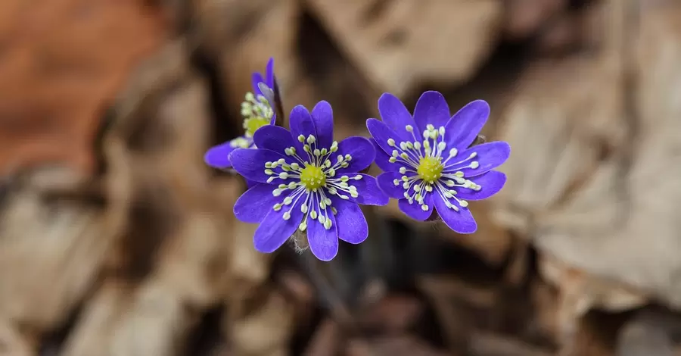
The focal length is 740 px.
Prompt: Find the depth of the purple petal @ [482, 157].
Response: Approximately 0.129 meters.

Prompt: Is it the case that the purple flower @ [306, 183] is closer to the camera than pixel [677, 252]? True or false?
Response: True

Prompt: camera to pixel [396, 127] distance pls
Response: Close to 0.129 meters.

